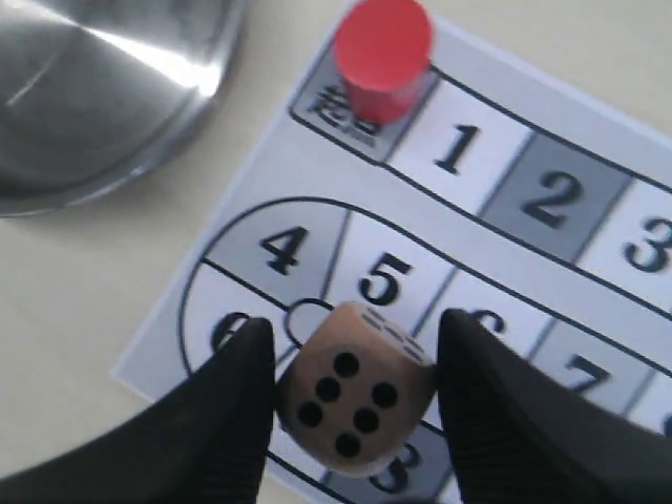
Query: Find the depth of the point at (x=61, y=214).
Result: The point at (x=61, y=214) sits about 9.7 in away.
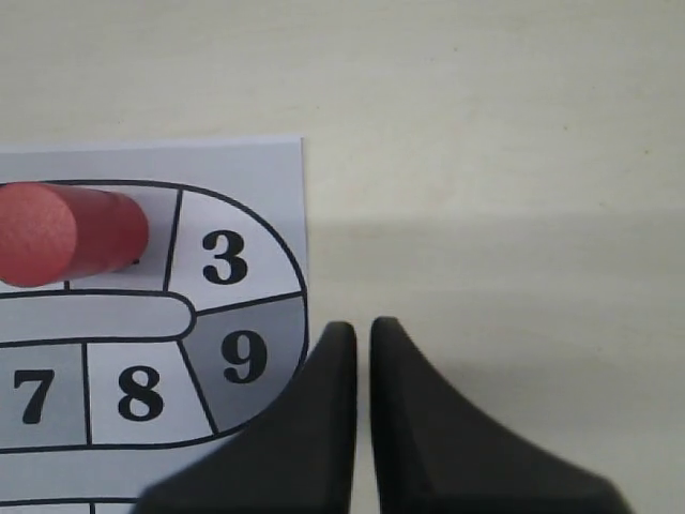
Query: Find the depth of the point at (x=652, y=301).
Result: The point at (x=652, y=301) sits about 8.5 in away.
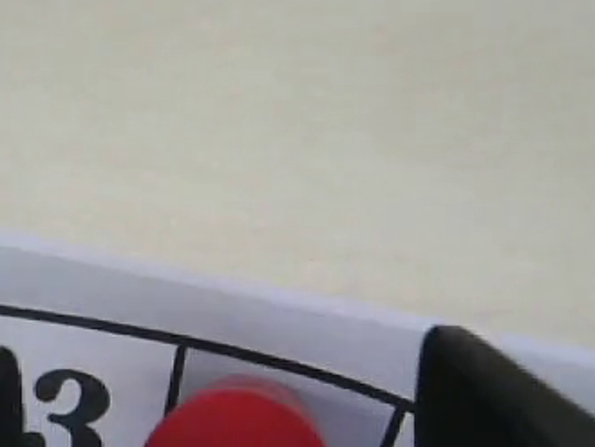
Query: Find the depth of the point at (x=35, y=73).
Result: The point at (x=35, y=73) sits about 8.2 in away.
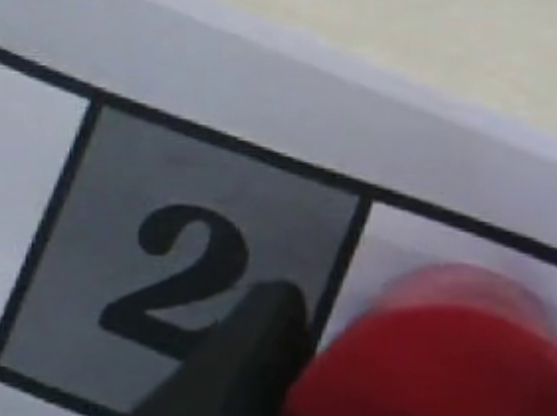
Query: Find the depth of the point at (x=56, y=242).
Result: The point at (x=56, y=242) sits about 6.4 in away.
